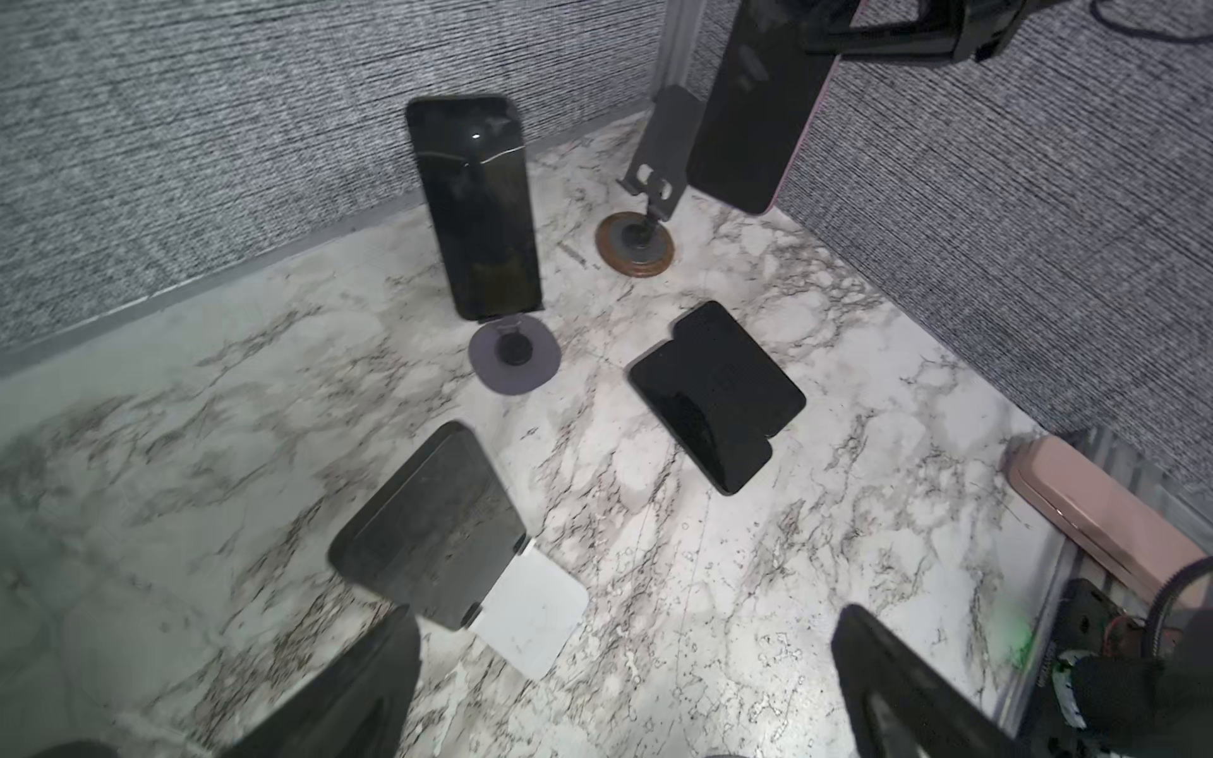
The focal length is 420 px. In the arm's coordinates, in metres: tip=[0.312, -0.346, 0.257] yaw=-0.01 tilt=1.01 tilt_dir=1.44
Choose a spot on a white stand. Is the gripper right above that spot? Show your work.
White stand: pixel (534, 610)
Where the gripper would land: (557, 649)
Gap right in the image ≈ -0.018 m
Gap up in the image ≈ 0.023 m
Image right, in the arm's axes = (cos(yaw), sin(yaw)) = (cos(-0.01), sin(-0.01)) = (1.000, -0.010)
Image up, in the arm's axes = (-sin(yaw), cos(yaw)) = (0.010, 1.000)
Move = gap right × image right + gap up × image up = -0.018 × (1.000, -0.010) + 0.023 × (0.010, 1.000) = (-0.018, 0.023) m
New position = tip + move = (0.312, -0.346) + (-0.018, 0.023) = (0.294, -0.323) m
Distance to move = √((-0.018)² + 0.023²) = 0.029 m
Lined up (within 0.02 m)? 0.029 ≥ 0.02, so no
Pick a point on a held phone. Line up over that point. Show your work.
Held phone: pixel (755, 111)
Where the gripper would land: (557, 649)
Gap right in the image ≈ 0.097 m
Gap up in the image ≈ 0.282 m
Image right, in the arm's axes = (cos(yaw), sin(yaw)) = (cos(-0.01), sin(-0.01)) = (1.000, -0.010)
Image up, in the arm's axes = (-sin(yaw), cos(yaw)) = (0.010, 1.000)
Move = gap right × image right + gap up × image up = 0.097 × (1.000, -0.010) + 0.282 × (0.010, 1.000) = (0.100, 0.281) m
New position = tip + move = (0.312, -0.346) + (0.100, 0.281) = (0.412, -0.065) m
Distance to move = √(0.100² + 0.281²) = 0.298 m
Already lined up (within 0.02 m)? 0.298 ≥ 0.02, so no
